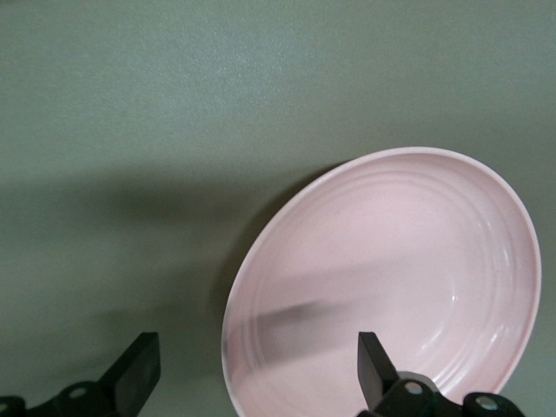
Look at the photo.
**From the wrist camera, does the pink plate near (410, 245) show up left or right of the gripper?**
right

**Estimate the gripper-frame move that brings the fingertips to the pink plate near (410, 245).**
Right 3.5 in, up 1.5 in, forward 1.7 in

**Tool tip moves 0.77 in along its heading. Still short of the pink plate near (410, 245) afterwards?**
Yes

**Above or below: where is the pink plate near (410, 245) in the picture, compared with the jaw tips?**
Above

